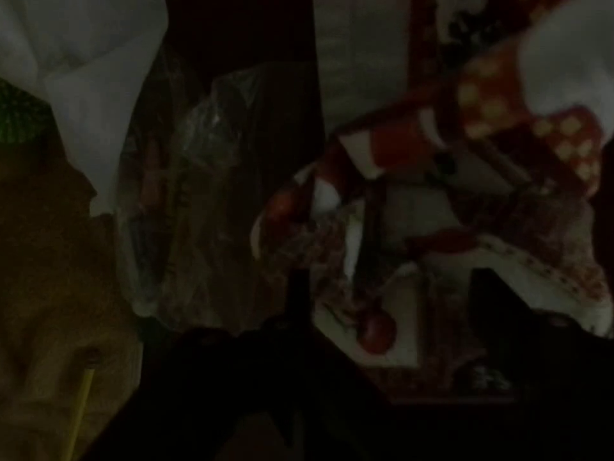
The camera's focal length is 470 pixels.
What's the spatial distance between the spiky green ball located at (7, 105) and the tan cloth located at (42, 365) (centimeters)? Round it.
about 22 cm
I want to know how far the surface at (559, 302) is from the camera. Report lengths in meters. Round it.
about 0.16 m
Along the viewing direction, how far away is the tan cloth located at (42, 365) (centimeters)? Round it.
about 36 cm
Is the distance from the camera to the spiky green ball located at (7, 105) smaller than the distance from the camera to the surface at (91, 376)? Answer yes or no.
yes
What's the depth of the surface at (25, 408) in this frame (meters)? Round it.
about 0.40 m
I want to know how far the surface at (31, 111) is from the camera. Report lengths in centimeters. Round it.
about 23 cm
